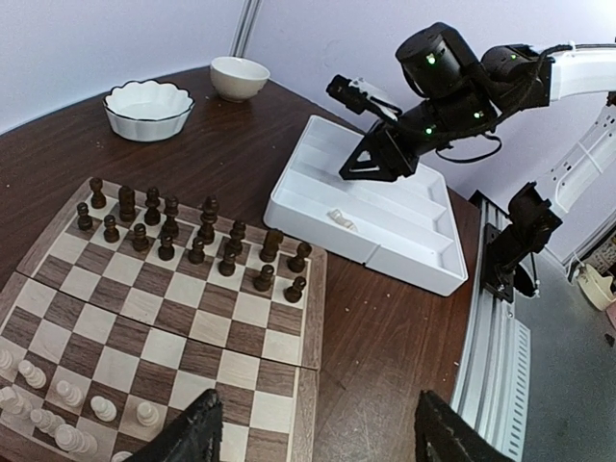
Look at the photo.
Looking down the gripper's axis, the fingertips are behind the white tray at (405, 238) by 14 inches.
Along the tool axis, the board at (118, 358) sits beyond the tool tip by 3 inches.
Along the tool axis, the square wooden chessboard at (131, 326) sits beyond the tool tip by 4 inches.
Seen from the wrist camera, the square wooden chessboard is offset from the fingertips by 6 inches to the left.
Lining my fingers up with the white tray takes a sideways move of 5 inches to the right.
